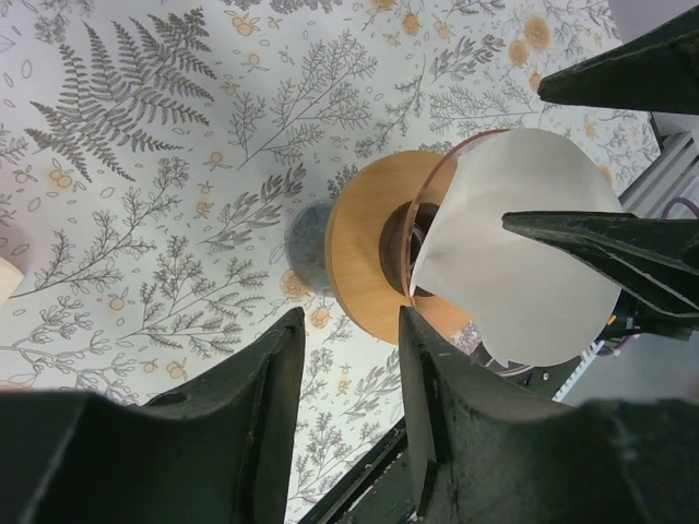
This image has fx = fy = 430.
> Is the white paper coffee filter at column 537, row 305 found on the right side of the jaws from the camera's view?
Yep
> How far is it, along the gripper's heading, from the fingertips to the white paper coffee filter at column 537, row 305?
~2.3 cm
